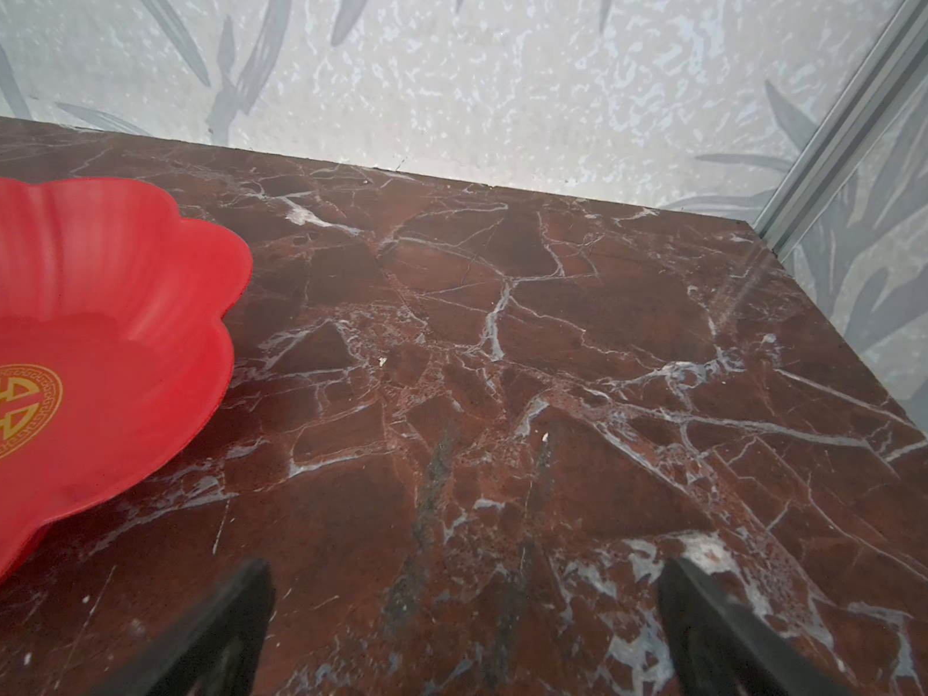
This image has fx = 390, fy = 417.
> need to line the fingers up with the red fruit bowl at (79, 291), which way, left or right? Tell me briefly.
Confirmed: left.
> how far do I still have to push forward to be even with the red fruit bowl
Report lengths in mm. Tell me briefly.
159 mm or so.
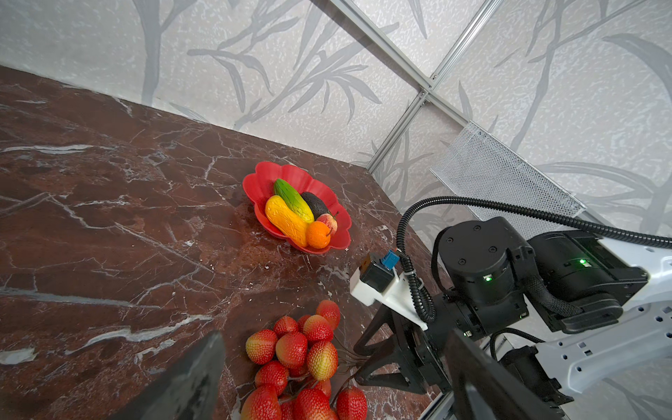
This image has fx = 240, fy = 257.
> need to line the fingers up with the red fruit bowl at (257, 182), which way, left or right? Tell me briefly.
Confirmed: left.
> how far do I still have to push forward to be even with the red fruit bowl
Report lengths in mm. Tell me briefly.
407 mm or so.
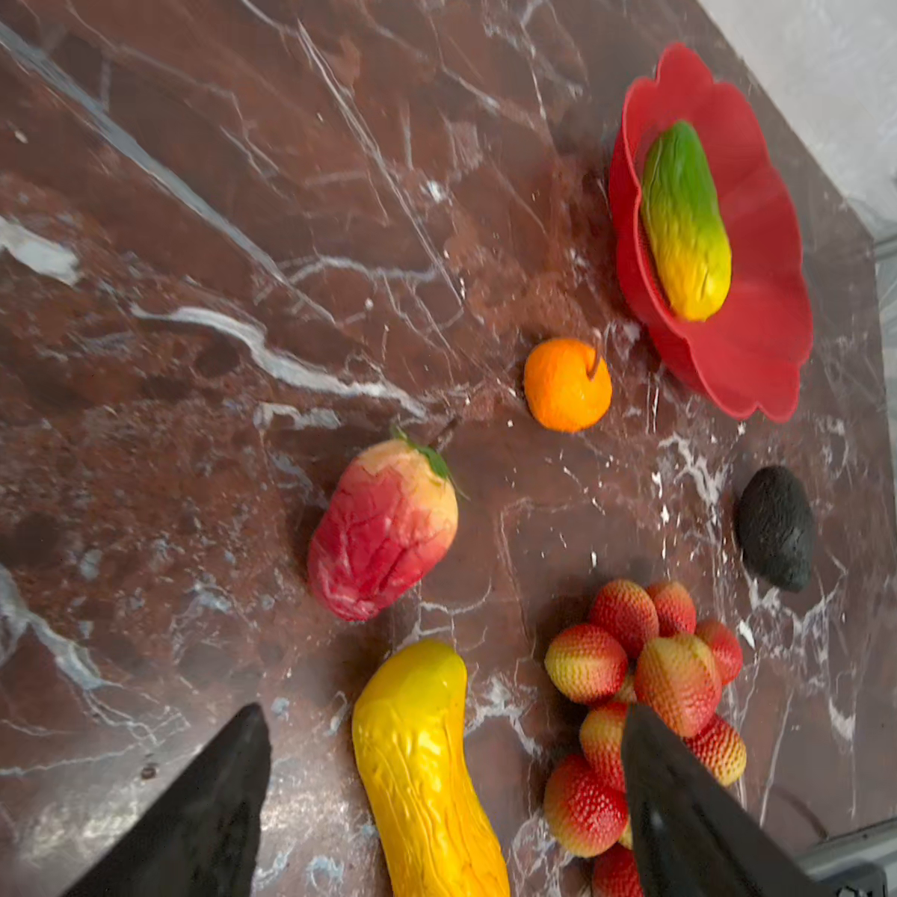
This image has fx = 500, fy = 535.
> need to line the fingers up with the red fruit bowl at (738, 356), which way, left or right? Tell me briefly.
Confirmed: right.
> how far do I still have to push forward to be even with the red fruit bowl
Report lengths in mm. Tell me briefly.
334 mm or so.
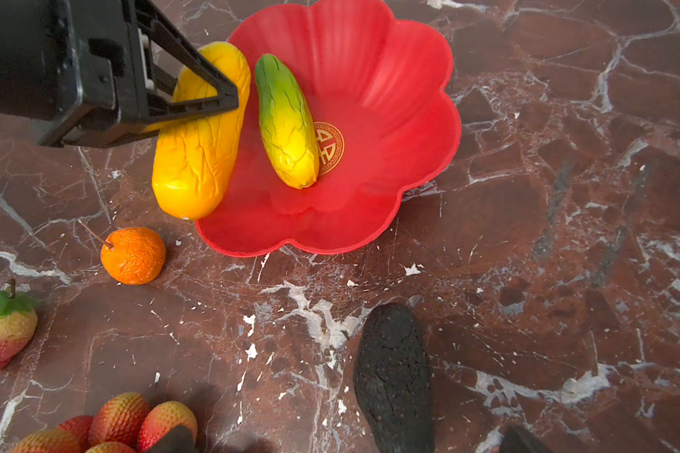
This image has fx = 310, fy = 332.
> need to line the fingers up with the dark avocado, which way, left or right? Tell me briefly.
Confirmed: right.
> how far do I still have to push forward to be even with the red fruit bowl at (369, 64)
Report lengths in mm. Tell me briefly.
281 mm or so.
